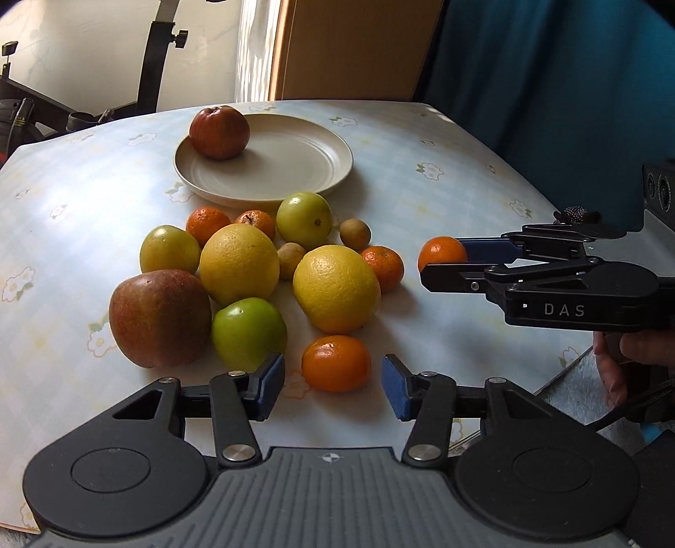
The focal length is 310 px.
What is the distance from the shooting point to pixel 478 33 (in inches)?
17.63

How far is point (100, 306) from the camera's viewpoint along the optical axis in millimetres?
197

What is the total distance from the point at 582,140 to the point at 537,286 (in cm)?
50.6

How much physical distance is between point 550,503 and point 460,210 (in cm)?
35.9

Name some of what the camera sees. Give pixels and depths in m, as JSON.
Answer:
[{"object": "bench", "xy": [443, 139], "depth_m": 0.483}, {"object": "large red apple", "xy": [160, 318], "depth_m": 0.149}, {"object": "yellow-green apple", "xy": [170, 249], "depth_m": 0.194}, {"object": "green apple", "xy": [249, 333], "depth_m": 0.168}, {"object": "cream plate", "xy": [303, 169], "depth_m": 0.337}]

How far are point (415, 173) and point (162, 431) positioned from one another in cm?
39.8

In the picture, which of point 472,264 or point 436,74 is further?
point 436,74

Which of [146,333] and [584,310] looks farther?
[146,333]

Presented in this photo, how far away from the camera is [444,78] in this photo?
1.878 ft

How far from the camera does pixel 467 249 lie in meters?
0.215

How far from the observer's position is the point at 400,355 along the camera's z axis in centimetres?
22.3

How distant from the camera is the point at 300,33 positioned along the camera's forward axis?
422 mm

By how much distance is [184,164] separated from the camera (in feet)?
0.955

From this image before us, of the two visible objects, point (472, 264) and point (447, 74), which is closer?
point (472, 264)

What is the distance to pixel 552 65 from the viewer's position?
36.9 centimetres

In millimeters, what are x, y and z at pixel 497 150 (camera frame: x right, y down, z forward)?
(358, -295, 573)

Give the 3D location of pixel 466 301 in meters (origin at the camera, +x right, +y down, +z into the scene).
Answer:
(0.120, 0.014, 0.266)

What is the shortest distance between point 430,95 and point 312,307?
67.1 centimetres
